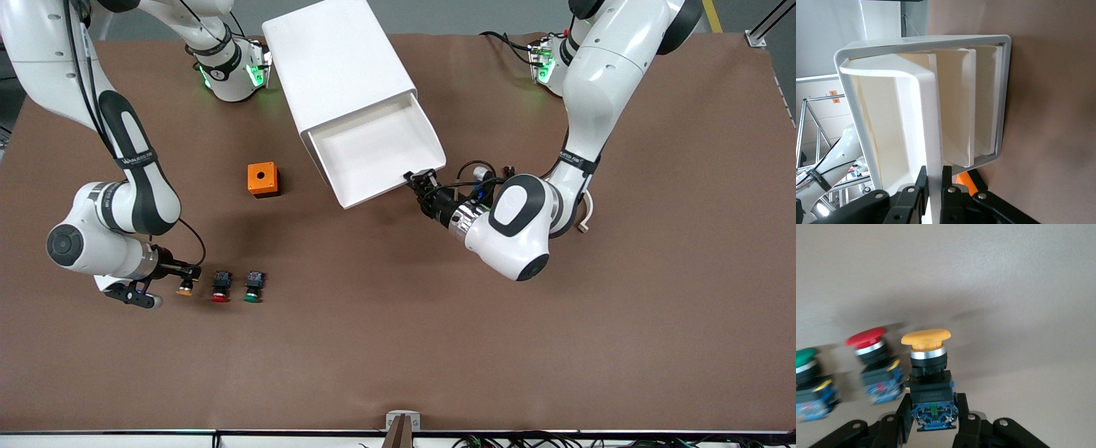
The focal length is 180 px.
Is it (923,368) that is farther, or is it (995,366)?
(995,366)

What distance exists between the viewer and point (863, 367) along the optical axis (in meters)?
0.218

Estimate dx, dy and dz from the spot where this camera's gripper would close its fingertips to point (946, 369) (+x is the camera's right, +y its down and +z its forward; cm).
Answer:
(1.0, -2.0, 5.2)

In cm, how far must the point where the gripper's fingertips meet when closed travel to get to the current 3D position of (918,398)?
2.8

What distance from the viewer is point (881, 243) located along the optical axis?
18.1 centimetres

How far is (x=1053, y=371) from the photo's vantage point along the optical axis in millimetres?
213

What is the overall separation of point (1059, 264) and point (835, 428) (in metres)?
0.338

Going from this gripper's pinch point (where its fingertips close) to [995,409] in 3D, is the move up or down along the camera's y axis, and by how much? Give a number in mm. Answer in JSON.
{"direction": "down", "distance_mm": 33}

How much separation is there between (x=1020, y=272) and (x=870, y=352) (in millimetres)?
174

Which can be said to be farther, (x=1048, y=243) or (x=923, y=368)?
(x=1048, y=243)

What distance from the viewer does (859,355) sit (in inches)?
7.33

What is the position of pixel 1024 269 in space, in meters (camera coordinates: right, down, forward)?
(0.079, -0.069, 0.184)

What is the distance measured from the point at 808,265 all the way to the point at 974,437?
226 mm

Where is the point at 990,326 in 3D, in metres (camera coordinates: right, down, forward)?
(0.048, -0.011, 0.201)

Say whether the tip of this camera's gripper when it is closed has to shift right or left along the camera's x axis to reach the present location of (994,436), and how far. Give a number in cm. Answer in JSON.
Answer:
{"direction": "right", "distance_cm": 3.8}

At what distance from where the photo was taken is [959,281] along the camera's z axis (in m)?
0.189

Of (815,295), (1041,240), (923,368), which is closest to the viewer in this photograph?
(923,368)

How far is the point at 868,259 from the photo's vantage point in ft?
0.610

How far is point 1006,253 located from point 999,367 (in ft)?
0.412

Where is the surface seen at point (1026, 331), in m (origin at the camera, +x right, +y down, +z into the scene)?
(0.088, -0.006, 0.201)

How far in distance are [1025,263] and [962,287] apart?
68mm

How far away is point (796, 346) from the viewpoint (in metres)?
0.214

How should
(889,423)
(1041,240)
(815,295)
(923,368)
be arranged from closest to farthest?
1. (889,423)
2. (923,368)
3. (1041,240)
4. (815,295)

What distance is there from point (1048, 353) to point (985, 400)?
0.305ft

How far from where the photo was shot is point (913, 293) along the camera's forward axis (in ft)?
0.636

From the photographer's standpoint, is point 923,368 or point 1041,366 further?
point 1041,366

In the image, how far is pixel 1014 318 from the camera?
0.198 metres
